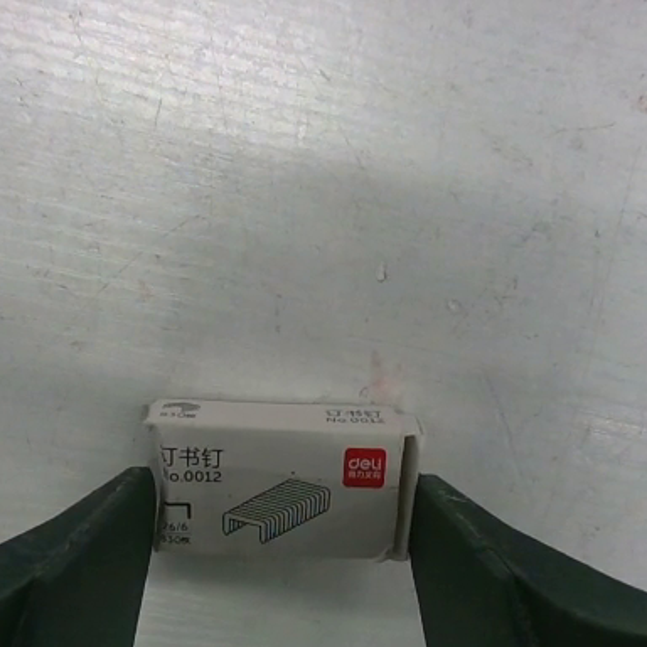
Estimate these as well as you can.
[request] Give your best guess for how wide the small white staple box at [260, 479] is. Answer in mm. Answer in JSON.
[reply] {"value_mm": 32}
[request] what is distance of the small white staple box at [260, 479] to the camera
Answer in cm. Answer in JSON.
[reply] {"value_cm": 13.5}
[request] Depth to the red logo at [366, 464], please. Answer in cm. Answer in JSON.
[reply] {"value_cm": 13.4}
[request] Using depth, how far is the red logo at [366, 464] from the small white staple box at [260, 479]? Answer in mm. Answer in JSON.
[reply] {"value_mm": 22}
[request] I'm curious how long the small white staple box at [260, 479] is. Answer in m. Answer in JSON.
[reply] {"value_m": 0.053}
